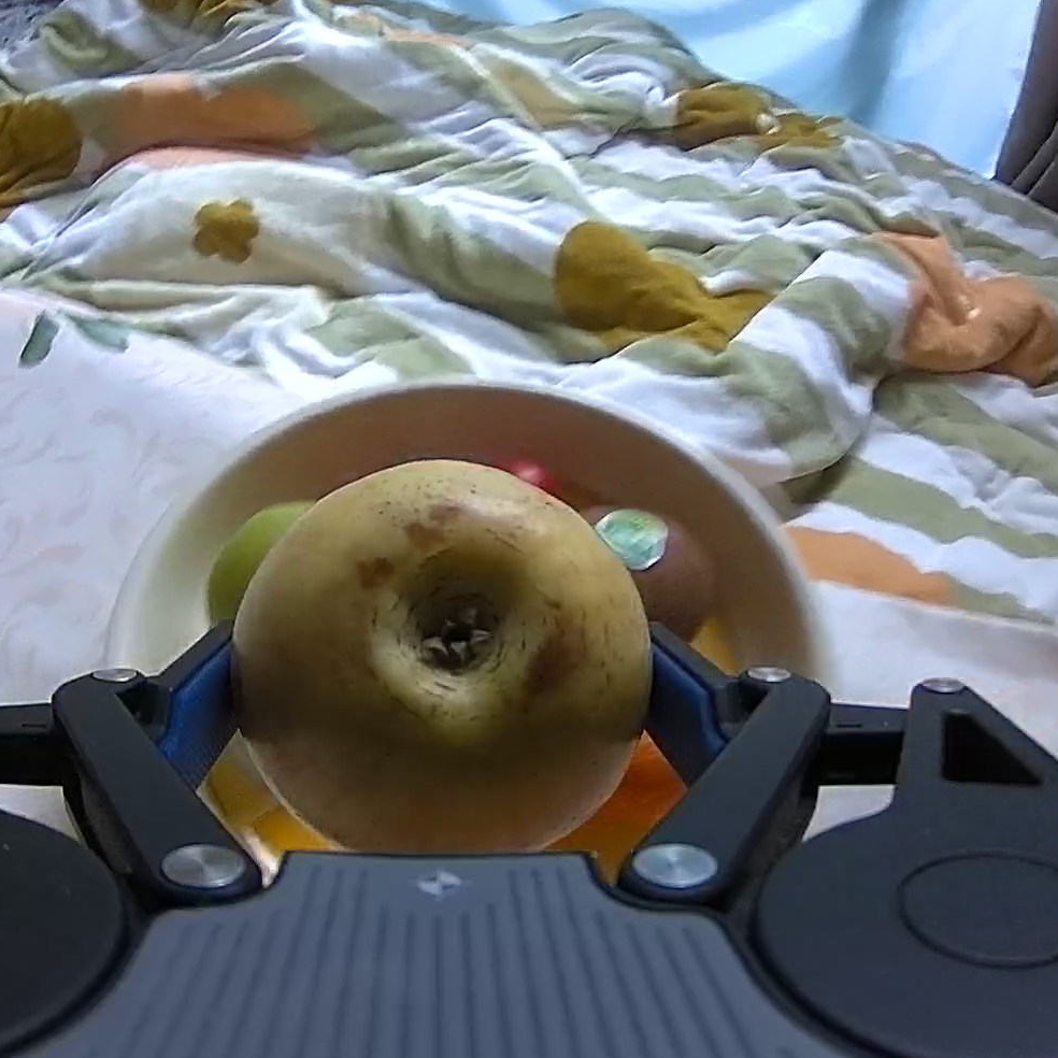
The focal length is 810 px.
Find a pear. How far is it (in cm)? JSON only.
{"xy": [445, 644], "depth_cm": 10.5}
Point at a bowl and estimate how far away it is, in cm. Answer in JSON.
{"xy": [600, 449], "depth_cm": 25.4}
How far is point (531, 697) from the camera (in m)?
0.100
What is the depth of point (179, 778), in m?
0.071
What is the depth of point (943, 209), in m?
0.781
